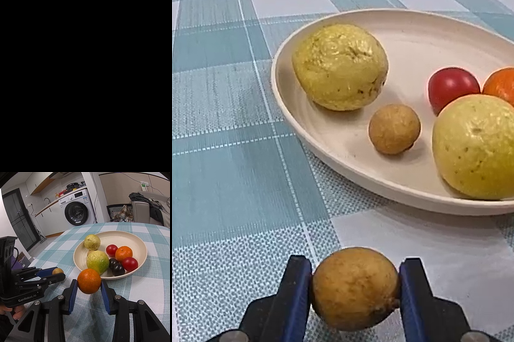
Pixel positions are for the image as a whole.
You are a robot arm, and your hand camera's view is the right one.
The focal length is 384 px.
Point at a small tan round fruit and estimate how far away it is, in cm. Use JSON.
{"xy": [394, 129], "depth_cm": 18.5}
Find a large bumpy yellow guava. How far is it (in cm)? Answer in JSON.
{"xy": [340, 66], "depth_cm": 18.9}
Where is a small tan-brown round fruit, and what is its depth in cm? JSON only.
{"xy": [356, 289], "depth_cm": 10.7}
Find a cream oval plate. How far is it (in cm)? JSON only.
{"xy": [427, 28], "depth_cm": 28.7}
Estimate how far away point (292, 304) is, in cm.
9.5
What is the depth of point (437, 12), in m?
0.364
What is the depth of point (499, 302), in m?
0.149
